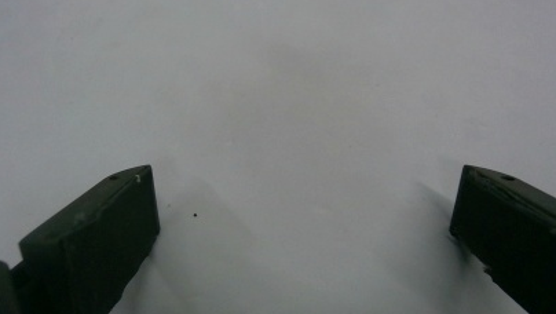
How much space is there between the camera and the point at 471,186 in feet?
0.251

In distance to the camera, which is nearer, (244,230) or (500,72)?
(244,230)

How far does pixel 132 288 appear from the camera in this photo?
0.089 metres

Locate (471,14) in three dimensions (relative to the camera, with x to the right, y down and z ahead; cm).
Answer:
(9.0, -6.6, 13.8)

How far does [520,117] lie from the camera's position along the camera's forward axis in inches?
4.47

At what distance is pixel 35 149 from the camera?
10.9 cm

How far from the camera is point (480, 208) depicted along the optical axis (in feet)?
0.242

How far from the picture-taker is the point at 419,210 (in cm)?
9.9

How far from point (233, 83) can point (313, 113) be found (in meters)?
0.035

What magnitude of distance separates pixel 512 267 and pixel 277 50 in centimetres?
10.8

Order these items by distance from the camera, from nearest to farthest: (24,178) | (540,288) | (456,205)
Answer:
(540,288), (456,205), (24,178)

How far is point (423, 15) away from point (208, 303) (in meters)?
0.148

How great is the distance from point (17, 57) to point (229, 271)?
131 millimetres

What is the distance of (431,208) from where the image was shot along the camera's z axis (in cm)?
9.9

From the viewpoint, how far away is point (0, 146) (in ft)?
0.360

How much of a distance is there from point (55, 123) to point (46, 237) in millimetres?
81

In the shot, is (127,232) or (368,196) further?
(368,196)

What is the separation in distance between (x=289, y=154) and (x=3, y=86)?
12.1cm

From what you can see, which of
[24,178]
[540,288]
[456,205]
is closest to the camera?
[540,288]

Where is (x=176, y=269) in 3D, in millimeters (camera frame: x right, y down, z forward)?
(-31, 34, 91)

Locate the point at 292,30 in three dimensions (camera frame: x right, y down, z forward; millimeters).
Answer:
(6, -56, 134)

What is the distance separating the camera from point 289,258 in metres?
0.092
